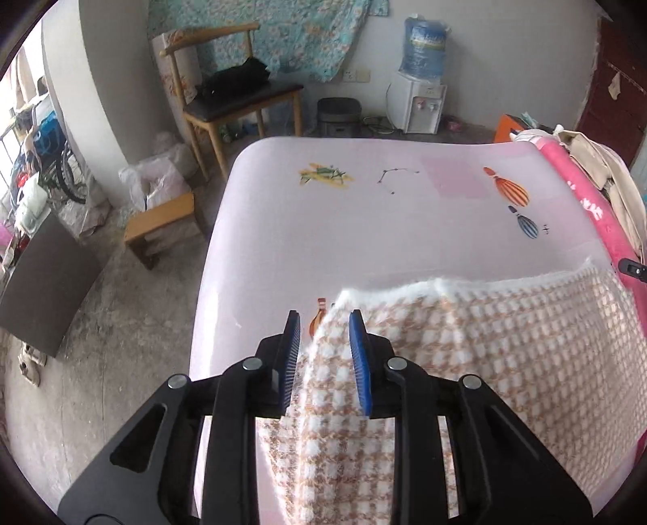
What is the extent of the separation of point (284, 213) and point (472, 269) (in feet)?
0.703

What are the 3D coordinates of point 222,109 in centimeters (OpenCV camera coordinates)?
(-33.9, -48.9, 66.2)

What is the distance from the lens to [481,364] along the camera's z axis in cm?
13.5

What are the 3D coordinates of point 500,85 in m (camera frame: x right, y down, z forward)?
(1.330, -1.315, 1.176)

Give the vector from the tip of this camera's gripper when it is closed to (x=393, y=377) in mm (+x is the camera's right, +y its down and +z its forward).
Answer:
(22, 4, -59)

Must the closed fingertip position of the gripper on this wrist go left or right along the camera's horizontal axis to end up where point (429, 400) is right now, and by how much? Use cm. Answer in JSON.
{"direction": "right", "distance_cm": 3.0}

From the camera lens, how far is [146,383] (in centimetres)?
56.2

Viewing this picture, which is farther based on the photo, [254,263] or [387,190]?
[387,190]

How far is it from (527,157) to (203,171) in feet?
4.092

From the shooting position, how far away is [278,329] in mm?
197

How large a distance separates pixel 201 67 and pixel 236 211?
4.351 feet

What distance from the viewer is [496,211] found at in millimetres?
283

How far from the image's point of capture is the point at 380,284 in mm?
224

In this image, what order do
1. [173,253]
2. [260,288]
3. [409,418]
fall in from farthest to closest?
[173,253] > [260,288] > [409,418]

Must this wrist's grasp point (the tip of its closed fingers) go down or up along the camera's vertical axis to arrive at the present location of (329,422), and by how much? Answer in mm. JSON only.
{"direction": "down", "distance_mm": 59}

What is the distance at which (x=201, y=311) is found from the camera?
21.8 cm

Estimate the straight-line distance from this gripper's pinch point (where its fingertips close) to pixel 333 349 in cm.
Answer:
3.5

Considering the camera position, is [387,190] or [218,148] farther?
[218,148]

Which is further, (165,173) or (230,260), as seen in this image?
(165,173)

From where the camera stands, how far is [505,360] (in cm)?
13.6

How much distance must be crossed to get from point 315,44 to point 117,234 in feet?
4.839

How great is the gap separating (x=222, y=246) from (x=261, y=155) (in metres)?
0.165

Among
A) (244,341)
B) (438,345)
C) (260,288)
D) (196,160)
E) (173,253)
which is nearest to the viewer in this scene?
(438,345)

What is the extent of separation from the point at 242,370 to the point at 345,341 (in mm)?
96

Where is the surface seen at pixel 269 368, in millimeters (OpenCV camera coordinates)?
(-19, 38, 78)

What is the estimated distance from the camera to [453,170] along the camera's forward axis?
0.332 metres

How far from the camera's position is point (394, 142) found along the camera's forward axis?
1.230ft
